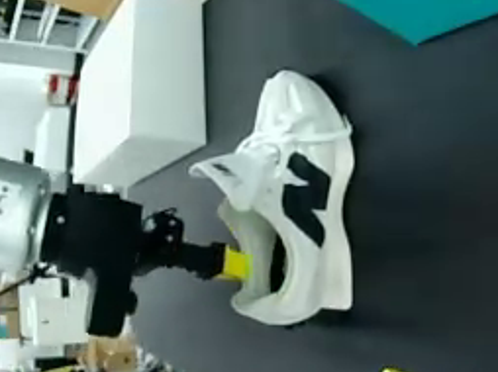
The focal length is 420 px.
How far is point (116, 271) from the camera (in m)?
0.317
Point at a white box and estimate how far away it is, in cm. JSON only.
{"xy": [140, 96], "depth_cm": 62.4}
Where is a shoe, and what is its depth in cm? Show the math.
Pixel: (283, 181)
Opposite edges: (222, 218), (347, 180)
Apparent size = √((347 − 222)² + (218 − 180)²) = 131 px
Real size ≈ 14.1 cm
Depth = focal length × real size ÷ apparent size = 420 × 14.1 ÷ 131 = 45.2 cm
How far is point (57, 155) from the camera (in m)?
1.797
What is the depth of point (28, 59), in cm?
425.3
